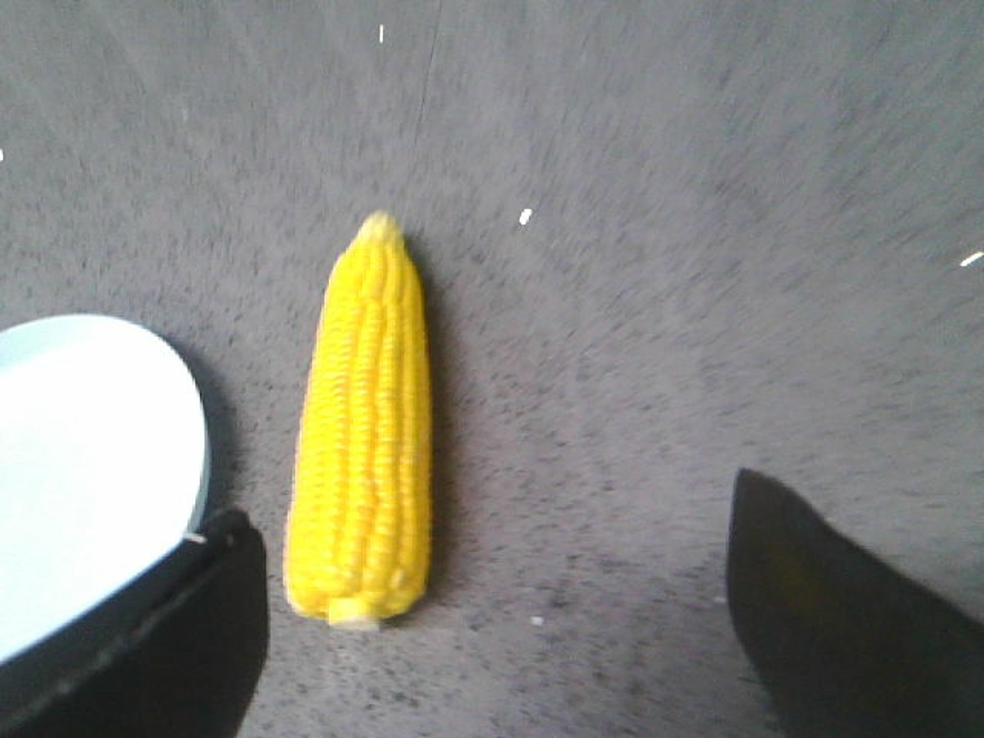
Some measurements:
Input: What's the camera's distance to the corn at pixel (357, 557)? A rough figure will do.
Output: 10 in
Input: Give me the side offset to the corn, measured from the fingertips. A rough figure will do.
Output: 2 in to the left
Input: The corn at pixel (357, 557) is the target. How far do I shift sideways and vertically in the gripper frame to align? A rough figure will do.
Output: 2 in to the left, 3 in down
